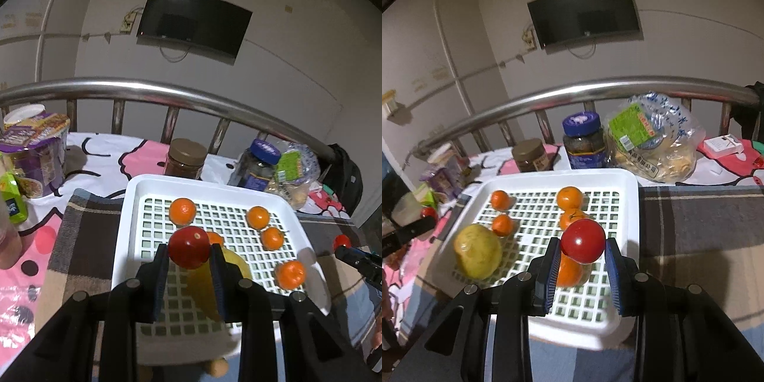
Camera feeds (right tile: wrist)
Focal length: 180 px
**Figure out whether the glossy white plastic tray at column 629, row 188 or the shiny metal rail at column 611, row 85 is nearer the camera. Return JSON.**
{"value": "glossy white plastic tray"}

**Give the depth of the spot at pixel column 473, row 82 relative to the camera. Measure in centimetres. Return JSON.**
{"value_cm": 107.0}

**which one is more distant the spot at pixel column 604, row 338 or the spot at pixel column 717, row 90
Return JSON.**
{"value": "spot at pixel column 717, row 90"}

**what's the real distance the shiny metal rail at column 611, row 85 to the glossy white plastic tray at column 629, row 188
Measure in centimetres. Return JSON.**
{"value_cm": 28.6}

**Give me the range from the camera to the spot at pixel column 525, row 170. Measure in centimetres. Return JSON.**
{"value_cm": 37.9}

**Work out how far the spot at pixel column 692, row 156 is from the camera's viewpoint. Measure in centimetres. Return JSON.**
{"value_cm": 27.2}

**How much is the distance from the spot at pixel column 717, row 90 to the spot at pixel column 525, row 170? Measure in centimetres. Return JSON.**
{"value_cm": 52.6}

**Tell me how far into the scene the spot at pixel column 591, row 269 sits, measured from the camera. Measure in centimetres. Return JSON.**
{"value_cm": 20.6}

